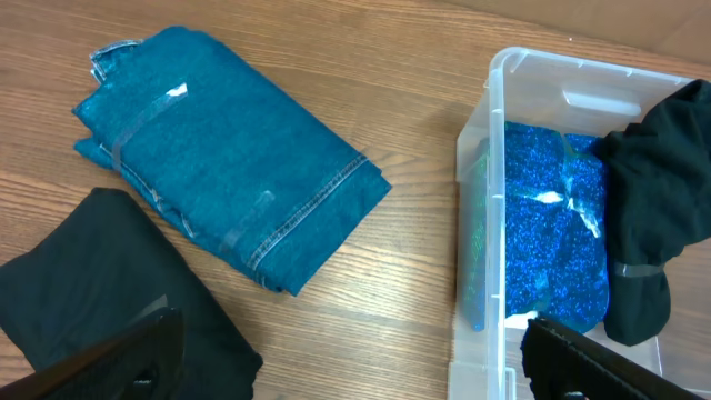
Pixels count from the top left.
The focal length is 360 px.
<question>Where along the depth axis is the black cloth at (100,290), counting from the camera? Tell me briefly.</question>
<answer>Maybe 32.3 cm.</answer>
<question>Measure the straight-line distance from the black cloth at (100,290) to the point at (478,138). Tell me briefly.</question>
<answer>39.0 cm</answer>
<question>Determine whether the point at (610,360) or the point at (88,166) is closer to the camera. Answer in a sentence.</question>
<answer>The closer one is the point at (610,360).</answer>
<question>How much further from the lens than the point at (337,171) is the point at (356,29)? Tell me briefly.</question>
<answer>11.3 cm, approximately.</answer>
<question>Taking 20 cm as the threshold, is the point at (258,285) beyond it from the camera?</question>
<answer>yes</answer>
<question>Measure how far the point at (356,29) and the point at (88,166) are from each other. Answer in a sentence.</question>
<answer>I'd say 36.9 cm.</answer>
